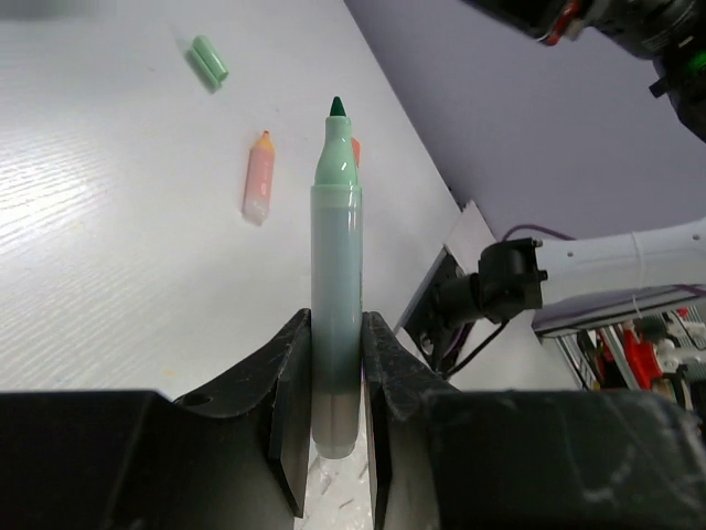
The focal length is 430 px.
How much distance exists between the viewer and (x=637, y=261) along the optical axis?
0.451 metres

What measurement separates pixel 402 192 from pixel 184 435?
2.028 ft

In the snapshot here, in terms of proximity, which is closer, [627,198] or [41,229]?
[41,229]

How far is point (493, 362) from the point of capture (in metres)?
0.687

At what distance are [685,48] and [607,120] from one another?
44.6 centimetres

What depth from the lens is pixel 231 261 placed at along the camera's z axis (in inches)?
14.52

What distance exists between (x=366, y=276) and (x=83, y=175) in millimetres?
300

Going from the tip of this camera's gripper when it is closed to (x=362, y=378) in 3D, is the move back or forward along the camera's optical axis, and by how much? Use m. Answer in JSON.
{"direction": "back", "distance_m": 0.063}

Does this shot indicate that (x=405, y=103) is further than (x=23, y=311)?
Yes

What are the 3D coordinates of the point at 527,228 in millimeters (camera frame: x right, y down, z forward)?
(317, -80, 796)

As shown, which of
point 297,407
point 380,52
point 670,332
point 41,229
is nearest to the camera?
point 297,407

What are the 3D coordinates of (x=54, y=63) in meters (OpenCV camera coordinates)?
(-0.216, -0.149, 0.306)

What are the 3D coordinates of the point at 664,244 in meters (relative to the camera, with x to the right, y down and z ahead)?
(0.320, -0.028, 0.443)

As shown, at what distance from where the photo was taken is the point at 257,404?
69 millimetres

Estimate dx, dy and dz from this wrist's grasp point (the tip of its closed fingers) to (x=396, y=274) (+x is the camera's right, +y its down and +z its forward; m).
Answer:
(0.058, -0.012, 0.407)

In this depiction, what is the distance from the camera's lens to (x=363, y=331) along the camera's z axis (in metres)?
0.123

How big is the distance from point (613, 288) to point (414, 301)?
23.0 centimetres

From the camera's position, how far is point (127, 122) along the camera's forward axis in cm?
33.5

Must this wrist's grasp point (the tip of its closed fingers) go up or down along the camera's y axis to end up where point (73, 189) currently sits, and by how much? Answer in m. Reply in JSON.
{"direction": "up", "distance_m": 0.072}

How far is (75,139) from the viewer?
0.301 metres

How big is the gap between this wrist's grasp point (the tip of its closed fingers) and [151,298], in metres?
0.211

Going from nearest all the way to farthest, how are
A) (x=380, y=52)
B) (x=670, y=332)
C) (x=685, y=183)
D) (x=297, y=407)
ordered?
(x=297, y=407) → (x=685, y=183) → (x=380, y=52) → (x=670, y=332)

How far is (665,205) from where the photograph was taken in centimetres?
68.5

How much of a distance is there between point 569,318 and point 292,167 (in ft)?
2.079

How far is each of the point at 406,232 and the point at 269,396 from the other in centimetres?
54.6

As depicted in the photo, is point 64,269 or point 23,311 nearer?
point 23,311

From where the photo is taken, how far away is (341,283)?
12.4 centimetres
